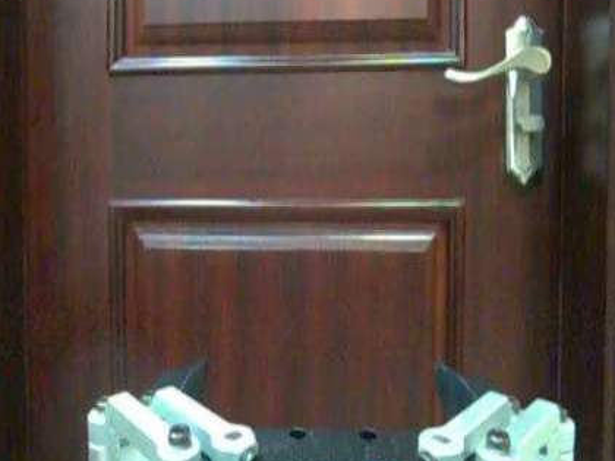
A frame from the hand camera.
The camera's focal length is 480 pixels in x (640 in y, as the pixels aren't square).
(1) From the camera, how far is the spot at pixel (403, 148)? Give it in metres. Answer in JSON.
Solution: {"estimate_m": 0.57}
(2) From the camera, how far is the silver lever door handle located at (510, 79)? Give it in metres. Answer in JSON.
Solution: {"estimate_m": 0.55}
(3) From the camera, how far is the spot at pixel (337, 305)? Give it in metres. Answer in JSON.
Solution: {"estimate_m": 0.58}
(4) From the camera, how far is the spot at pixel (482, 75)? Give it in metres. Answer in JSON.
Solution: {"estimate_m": 0.51}
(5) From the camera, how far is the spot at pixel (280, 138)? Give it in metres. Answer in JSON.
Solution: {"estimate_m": 0.57}
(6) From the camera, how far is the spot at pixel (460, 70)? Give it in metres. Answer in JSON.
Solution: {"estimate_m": 0.56}
